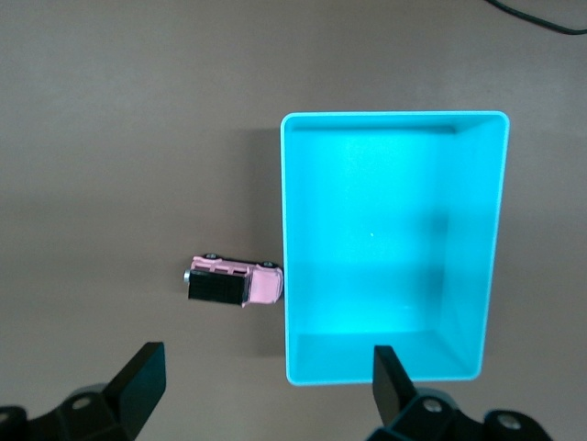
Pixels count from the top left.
- If we only count the gripper's forward direction, how far is the pink jeep toy @ column 216, row 279 from the fingertips in m?
= 0.293
- How much lateral travel brings the tool tip in line with the pink jeep toy @ column 216, row 279 in m?
= left by 0.088
